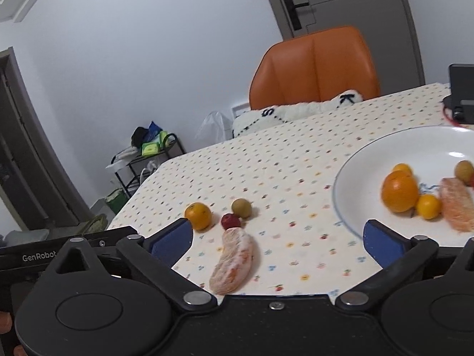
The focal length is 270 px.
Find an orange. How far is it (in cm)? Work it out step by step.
Position in the image: (198, 213)
Opposite edges: (191, 204), (207, 227)
Size in the image = √((207 − 191)² + (227 − 204)²) = 28 px
True size ≈ 3.7 cm
Distance from the camera = focal length × true size ÷ size in the image = 270 × 3.7 ÷ 28 = 35.7 cm
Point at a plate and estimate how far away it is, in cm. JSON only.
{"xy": [431, 150], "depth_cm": 29.0}
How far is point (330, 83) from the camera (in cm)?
83.7
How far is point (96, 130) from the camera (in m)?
2.03
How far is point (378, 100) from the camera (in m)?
0.54
